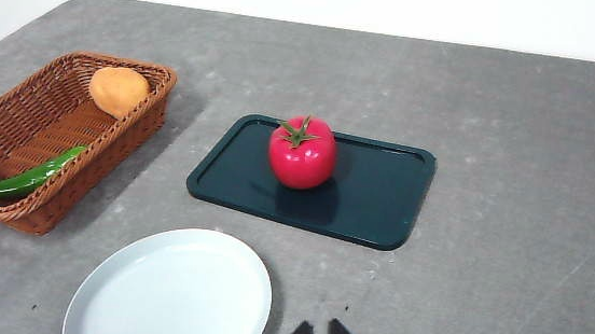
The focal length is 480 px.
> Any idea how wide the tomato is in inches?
My estimate is 2.8 inches.
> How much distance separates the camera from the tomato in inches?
Around 20.3 inches.
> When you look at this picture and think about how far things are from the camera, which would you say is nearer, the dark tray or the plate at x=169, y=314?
Pretty sure it's the plate.
